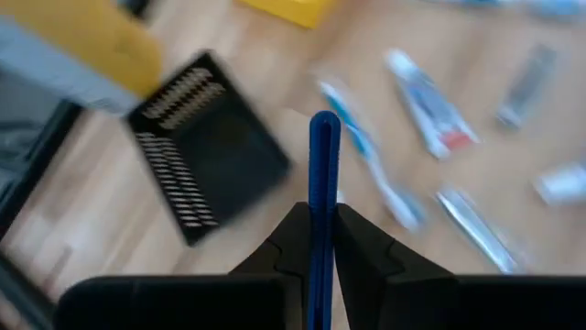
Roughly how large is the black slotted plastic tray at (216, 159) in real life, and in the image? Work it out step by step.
Real size: about 14.4 cm
Opposite edges: (157, 90), (243, 208)
Size in the image = sqrt((243 - 157)^2 + (208 - 90)^2) = 146 px
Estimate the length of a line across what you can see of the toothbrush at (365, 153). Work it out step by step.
Real size: about 16.1 cm
Opposite edges: (320, 89), (418, 227)
Size in the image = sqrt((418 - 320)^2 + (227 - 89)^2) = 169 px
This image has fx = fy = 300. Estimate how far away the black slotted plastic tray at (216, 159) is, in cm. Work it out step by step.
Depth = focal length * real size / size in the image = 300 * 14.4 / 146 = 29.6 cm
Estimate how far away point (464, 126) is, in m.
0.256
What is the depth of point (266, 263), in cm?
6.4
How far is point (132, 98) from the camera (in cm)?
32.1
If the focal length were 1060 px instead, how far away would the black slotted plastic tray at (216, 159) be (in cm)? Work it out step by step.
Depth = focal length * real size / size in the image = 1060 * 14.4 / 146 = 104.5 cm
